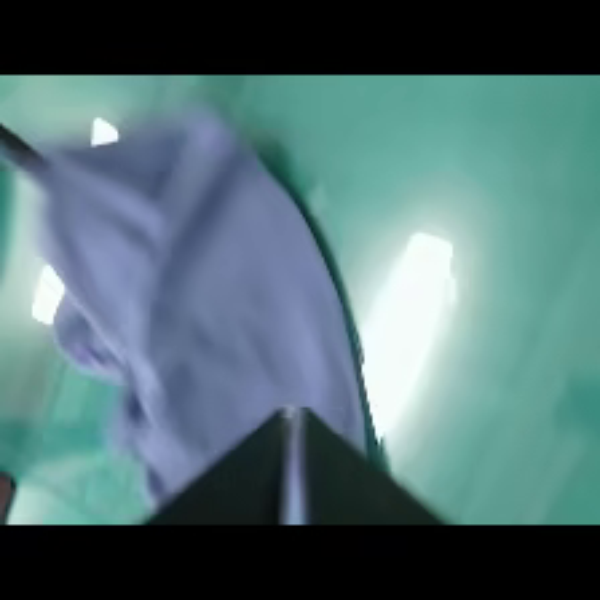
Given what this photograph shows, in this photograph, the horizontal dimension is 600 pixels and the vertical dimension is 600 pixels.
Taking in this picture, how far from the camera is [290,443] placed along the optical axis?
14.4 centimetres

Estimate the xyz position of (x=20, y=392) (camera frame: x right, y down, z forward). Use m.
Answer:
(-0.268, 0.066, 0.685)

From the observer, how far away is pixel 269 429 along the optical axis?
150 millimetres

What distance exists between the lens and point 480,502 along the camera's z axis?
41.8cm

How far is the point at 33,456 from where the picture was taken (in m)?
0.668

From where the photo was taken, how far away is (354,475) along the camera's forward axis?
4.86 inches

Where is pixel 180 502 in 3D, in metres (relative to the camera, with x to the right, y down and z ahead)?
(-0.014, 0.030, 0.110)

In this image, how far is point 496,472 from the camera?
0.412 meters

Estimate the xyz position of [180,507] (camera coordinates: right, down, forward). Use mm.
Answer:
(-14, 31, 108)

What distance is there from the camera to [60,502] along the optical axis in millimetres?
647

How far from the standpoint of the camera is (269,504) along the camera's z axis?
0.370 ft

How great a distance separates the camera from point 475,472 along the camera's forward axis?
41.9cm
